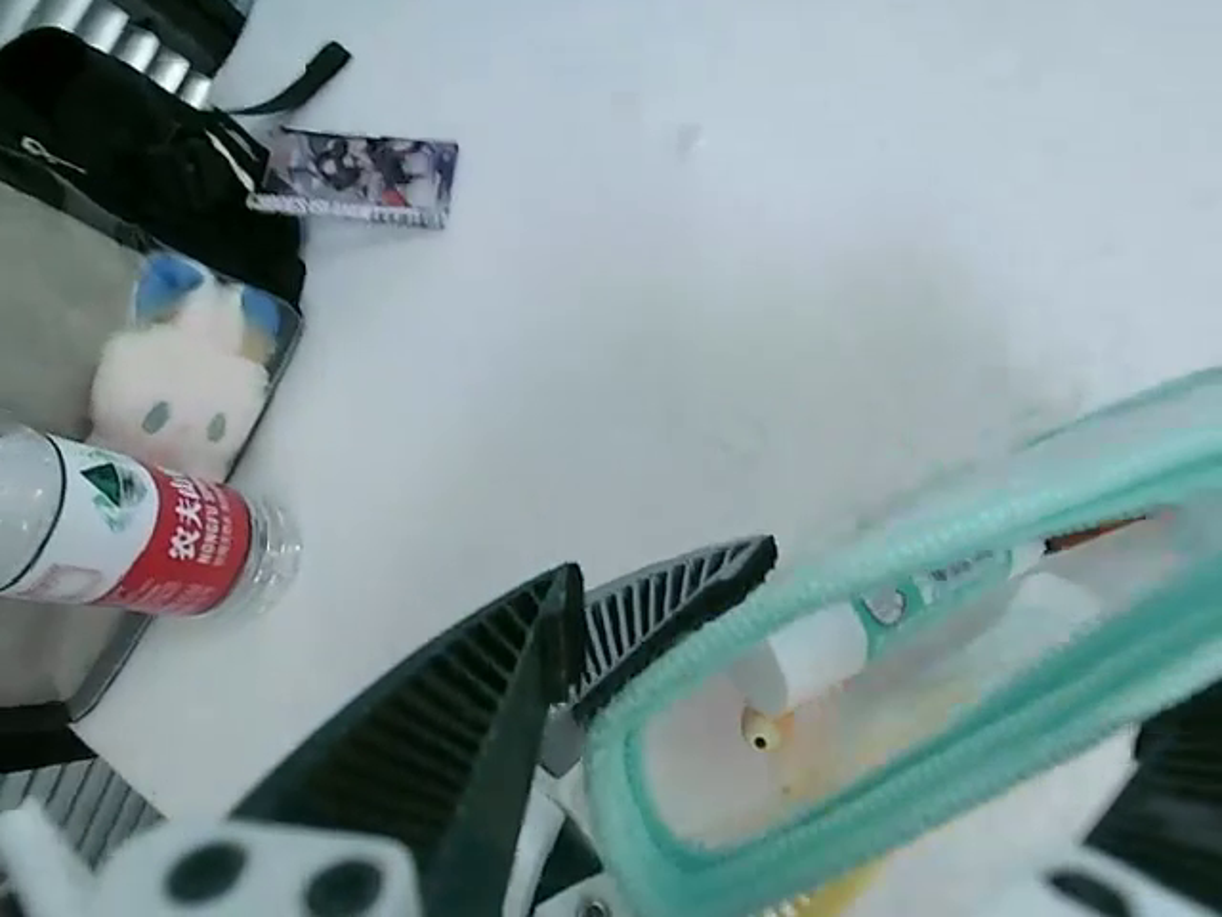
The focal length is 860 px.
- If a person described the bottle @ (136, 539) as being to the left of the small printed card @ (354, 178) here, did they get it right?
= yes
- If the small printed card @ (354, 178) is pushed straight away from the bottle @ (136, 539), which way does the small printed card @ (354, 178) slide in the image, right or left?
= right
